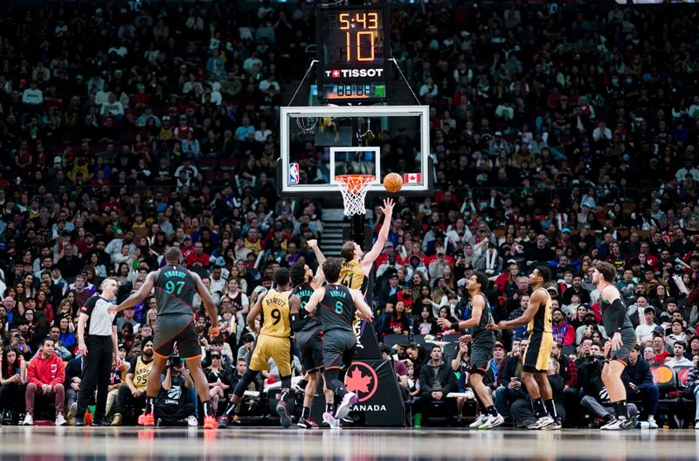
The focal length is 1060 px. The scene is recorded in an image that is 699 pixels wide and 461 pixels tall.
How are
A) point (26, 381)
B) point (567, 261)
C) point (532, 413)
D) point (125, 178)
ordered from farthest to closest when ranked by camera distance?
point (125, 178)
point (567, 261)
point (26, 381)
point (532, 413)

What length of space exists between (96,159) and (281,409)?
15.7m

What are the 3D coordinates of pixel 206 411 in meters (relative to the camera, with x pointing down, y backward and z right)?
(2.30, -13.42, -1.81)

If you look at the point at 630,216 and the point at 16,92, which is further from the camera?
the point at 16,92

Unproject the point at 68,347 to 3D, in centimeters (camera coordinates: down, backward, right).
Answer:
(210, -1894, -503)

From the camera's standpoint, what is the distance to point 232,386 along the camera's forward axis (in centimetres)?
1717

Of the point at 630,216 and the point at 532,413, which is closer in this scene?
the point at 532,413

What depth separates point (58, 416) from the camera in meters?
15.9

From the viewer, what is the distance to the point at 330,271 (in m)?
13.2

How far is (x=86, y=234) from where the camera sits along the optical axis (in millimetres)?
23469

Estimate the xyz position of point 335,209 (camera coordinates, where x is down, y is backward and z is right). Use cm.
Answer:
(-54, -2645, -34)

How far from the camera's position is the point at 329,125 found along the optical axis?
643 inches

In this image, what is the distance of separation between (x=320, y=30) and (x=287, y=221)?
29.1 ft

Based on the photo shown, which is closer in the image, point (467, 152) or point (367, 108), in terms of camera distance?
point (367, 108)

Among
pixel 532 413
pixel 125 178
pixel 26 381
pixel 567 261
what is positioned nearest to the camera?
pixel 532 413

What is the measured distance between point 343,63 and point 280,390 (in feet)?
16.3

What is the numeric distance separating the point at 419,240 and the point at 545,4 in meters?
12.5

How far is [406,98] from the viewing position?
31.0m

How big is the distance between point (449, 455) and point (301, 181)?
17.6 m

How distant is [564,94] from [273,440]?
21.8 meters

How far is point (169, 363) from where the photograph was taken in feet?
53.3

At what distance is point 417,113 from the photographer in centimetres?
1628

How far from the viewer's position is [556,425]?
46.4 feet
